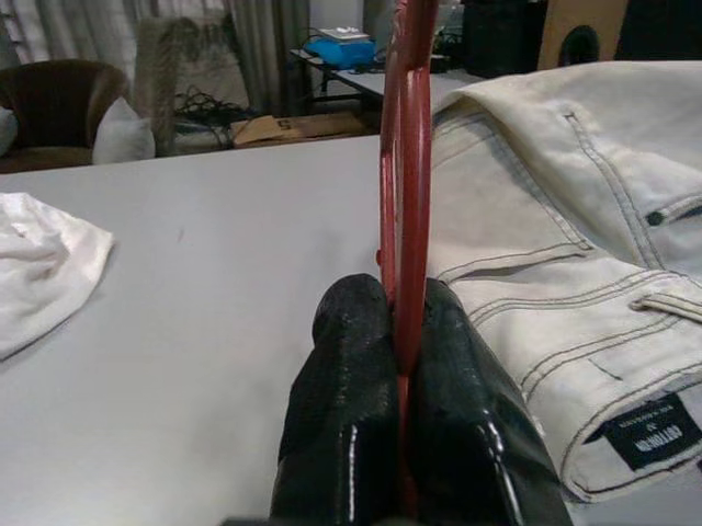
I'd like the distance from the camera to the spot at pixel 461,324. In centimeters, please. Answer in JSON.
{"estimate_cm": 6.7}
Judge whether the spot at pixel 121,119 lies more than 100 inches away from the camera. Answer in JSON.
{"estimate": false}
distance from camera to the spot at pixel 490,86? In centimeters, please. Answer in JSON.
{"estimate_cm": 30.4}
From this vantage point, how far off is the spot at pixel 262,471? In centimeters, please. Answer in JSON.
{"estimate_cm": 20.2}
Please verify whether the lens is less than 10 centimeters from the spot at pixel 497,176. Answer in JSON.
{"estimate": false}
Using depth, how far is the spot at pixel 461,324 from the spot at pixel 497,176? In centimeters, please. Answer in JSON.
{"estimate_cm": 26.2}
